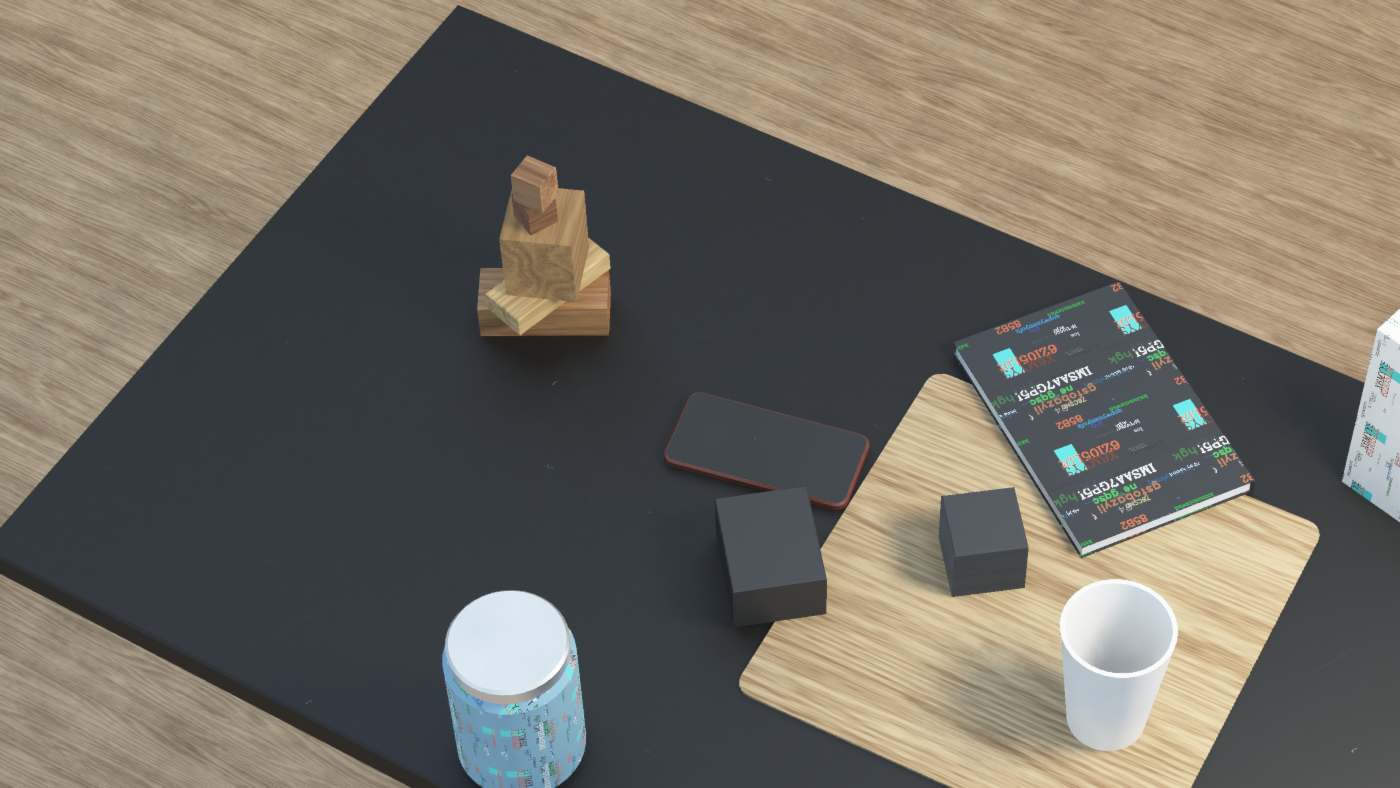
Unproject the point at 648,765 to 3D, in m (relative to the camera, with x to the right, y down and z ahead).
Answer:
(-0.035, 0.254, 2.103)

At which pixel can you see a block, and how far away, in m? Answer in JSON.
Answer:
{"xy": [534, 184], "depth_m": 2.205}

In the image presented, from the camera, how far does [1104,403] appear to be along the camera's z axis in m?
2.261

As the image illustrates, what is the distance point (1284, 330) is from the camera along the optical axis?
3.154 metres

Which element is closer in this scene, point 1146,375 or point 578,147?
point 1146,375

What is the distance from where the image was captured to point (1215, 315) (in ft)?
10.396

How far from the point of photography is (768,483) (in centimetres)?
223.5

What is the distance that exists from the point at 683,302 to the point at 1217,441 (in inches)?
16.45

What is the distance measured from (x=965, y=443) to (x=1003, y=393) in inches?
1.88

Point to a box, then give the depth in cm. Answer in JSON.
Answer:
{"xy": [770, 556], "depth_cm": 214.8}

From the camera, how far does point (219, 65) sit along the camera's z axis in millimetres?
3425

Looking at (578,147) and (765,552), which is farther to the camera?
(578,147)

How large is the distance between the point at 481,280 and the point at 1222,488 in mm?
574

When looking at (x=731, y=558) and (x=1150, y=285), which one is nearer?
(x=731, y=558)

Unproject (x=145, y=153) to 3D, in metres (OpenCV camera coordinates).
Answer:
(-0.603, -0.261, 3.348)

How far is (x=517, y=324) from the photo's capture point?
7.497ft

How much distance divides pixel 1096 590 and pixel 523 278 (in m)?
0.504

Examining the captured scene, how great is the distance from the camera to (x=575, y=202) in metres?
2.263

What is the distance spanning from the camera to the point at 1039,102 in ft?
11.010
